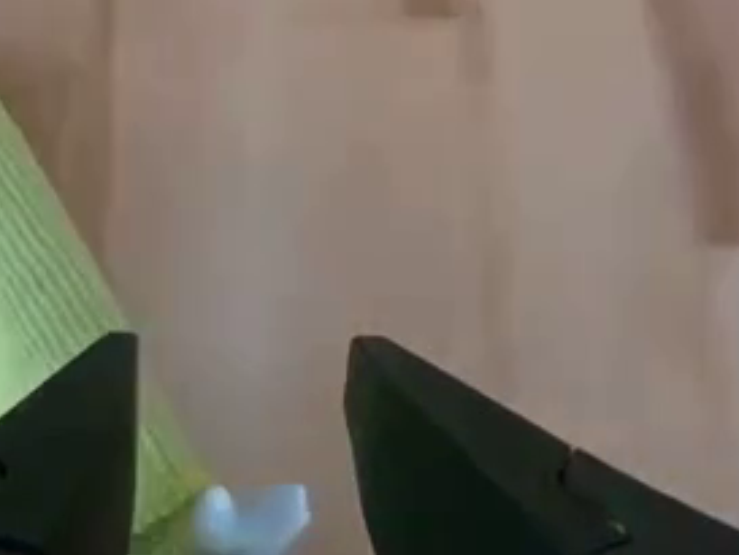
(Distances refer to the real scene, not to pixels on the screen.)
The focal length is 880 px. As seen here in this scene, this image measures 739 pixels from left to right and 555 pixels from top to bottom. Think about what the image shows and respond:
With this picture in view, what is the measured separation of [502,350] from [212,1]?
0.10m

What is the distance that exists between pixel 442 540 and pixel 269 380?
0.295ft

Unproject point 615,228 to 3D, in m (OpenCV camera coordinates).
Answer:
(0.048, -0.010, 0.190)

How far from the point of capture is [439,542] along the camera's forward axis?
8.4cm

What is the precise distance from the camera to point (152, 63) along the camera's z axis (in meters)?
0.19

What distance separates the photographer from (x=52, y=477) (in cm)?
6.6

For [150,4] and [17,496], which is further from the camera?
[150,4]

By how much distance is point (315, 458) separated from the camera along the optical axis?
166mm

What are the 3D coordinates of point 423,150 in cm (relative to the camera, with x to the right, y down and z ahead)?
(1.1, -2.7, 18.9)

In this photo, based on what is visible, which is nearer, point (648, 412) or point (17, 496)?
point (17, 496)

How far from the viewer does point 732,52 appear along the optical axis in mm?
207

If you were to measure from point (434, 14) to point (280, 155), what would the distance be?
4.9 centimetres

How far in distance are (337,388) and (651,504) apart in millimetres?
102

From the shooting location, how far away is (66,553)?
0.200 ft

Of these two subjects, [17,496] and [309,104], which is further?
[309,104]

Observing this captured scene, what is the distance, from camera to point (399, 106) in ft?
0.63

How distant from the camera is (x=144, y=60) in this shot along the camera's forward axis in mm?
188

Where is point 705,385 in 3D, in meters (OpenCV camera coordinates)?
(0.061, 0.020, 0.182)

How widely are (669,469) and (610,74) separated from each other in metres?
0.08

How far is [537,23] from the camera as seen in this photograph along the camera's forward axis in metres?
0.20

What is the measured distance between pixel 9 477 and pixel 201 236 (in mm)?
114
